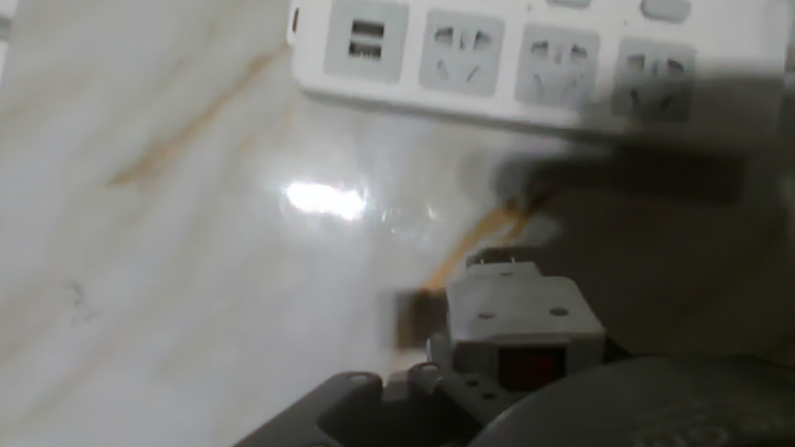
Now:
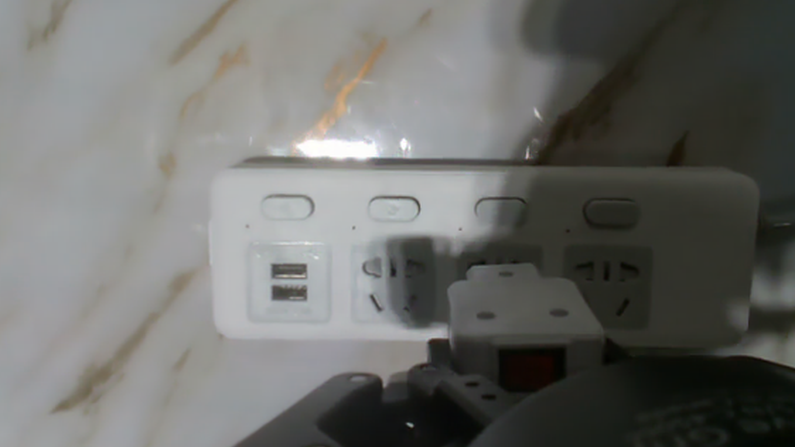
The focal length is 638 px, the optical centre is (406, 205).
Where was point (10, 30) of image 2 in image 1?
out of view
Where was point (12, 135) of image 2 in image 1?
out of view
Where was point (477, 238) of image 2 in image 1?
[543, 19]
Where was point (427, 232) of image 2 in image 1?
[499, 7]
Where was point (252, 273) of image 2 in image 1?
[334, 27]
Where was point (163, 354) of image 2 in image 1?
[226, 128]
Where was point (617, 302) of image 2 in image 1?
[661, 97]
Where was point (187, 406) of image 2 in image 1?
[240, 183]
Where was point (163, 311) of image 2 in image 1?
[233, 87]
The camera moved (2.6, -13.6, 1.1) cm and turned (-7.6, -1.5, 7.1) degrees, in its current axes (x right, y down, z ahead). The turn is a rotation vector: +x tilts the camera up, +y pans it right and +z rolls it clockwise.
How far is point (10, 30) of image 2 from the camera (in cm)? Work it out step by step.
Match in image 1: out of view, so can't triangulate
Depth by eye ≈ 27.4 cm
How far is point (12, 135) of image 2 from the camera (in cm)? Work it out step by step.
Match in image 1: out of view, so can't triangulate
Depth by eye ≈ 28.1 cm
